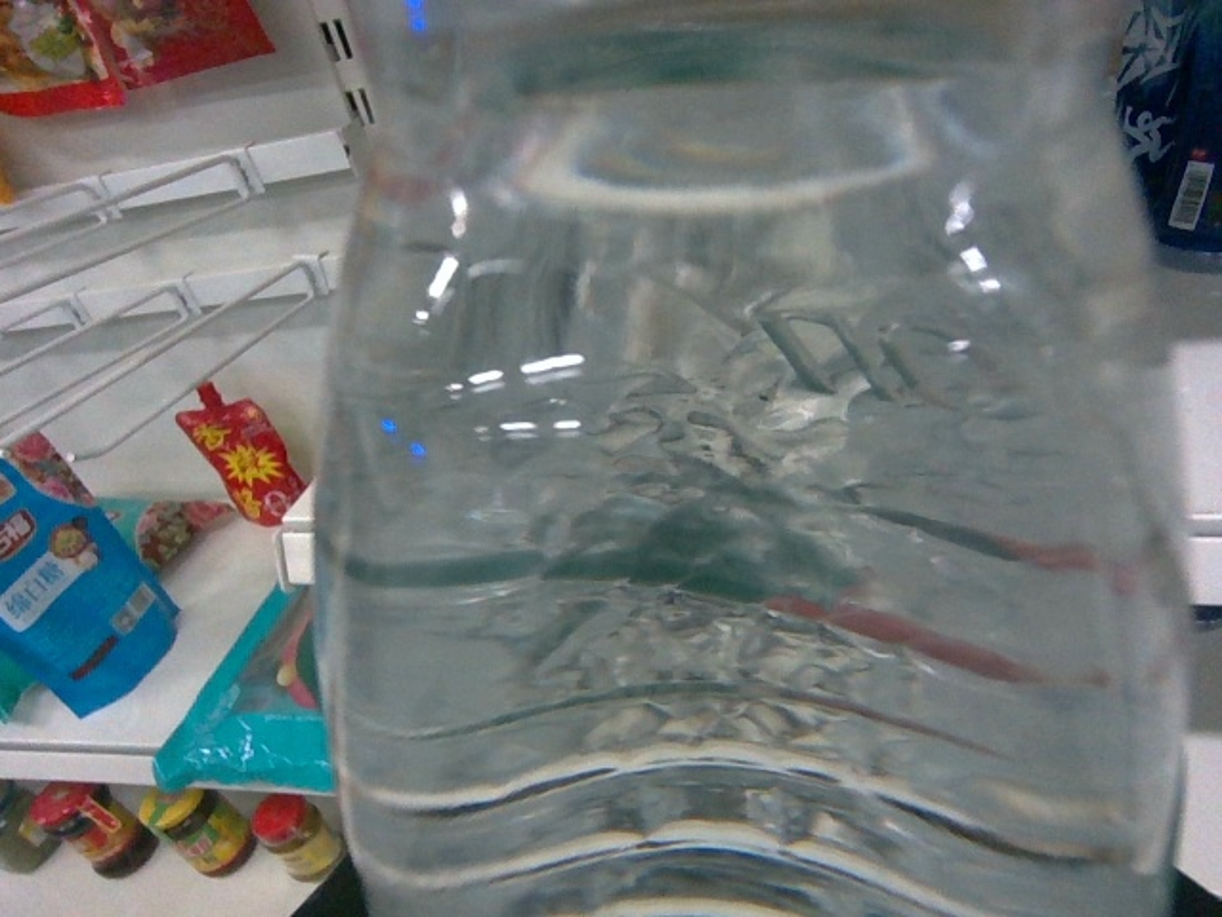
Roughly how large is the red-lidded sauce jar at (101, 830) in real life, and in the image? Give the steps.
Actual span ≈ 13.7 cm
Endpoints: (49, 787), (142, 863)
Span in pixels = √((142 − 49)² + (863 − 787)²) = 120 px
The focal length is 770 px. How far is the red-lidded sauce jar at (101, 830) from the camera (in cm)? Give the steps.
Depth = focal length × actual span / span in pixels = 770 × 13.7 / 120 = 87.9 cm
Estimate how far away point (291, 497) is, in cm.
84.1
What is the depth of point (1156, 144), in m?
0.455
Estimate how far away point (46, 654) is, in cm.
62.9
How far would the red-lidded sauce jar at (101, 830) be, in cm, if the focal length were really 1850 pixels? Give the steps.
Depth = focal length × actual span / span in pixels = 1850 × 13.7 / 120 = 211.2 cm
